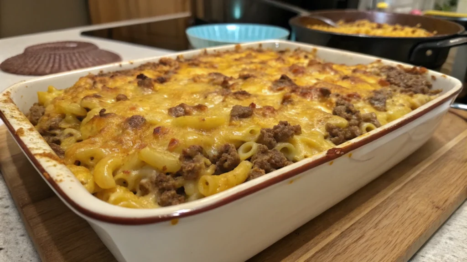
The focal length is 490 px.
### Work out how far the blue ceramic bowl at (232, 34) is from the camera's viewpoint. A rough figure will do. Say it as you would aloud.
thirty inches

### Range to the pasta noodle at (224, 180)? A rough figure will do. Say it as you would aloud.
twelve inches

### How far does the blue ceramic bowl at (232, 34) sit from the pasta noodle at (224, 180)? A rough figure will do. Say it as you would aloud.
nineteen inches

### When you look at this picture and think about how far things are from the camera, which would you say is nearer, point (365, 17) or point (148, 203)?
point (148, 203)

### what is distance between point (148, 203) and point (159, 222)
A rough figure will do. Say it as you would aloud.
two inches

### Point (27, 191) is how far from the camera? A rough figure will do. Say it as you would aloud.
fifteen inches

### How much distance separates the camera from point (159, 222)? A rough figure will do. Say it as you would aloud.
eleven inches

### What's the as-the-crow-flies distance from point (365, 17) to point (27, 191)? A rough figure will do. Say it as you would aloud.
twenty-two inches

